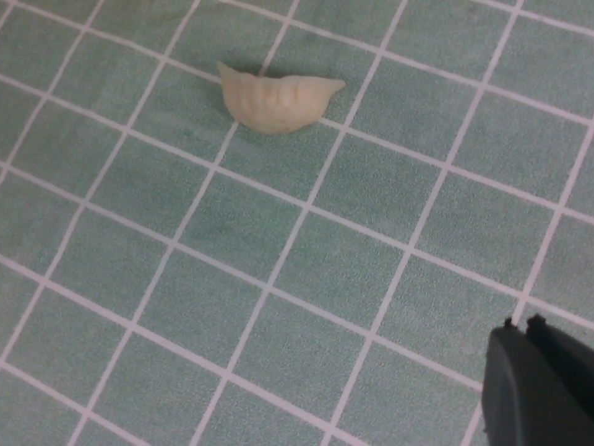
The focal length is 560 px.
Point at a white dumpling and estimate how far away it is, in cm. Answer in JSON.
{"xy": [272, 104], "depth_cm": 23.2}
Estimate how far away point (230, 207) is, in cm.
24.8
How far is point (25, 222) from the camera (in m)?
0.264
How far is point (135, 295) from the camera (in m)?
0.247
